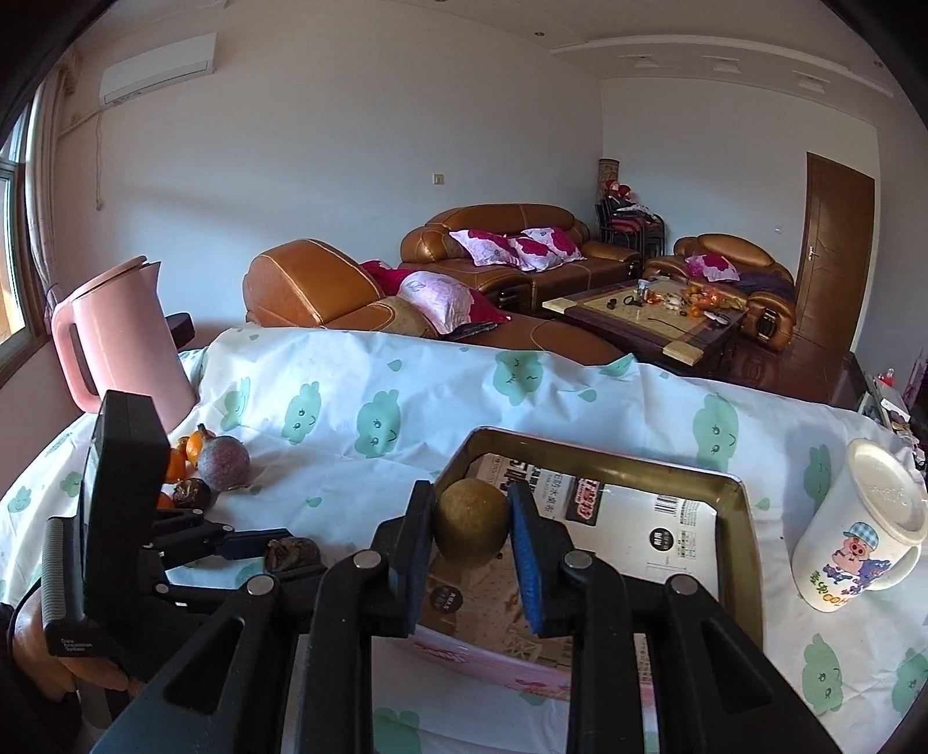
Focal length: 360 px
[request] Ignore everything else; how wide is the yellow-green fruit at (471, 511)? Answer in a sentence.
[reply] The yellow-green fruit at (471, 511) measures 24 mm across.
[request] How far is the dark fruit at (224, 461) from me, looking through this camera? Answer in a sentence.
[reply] Along the camera's viewing axis, the dark fruit at (224, 461) is 237 mm out.
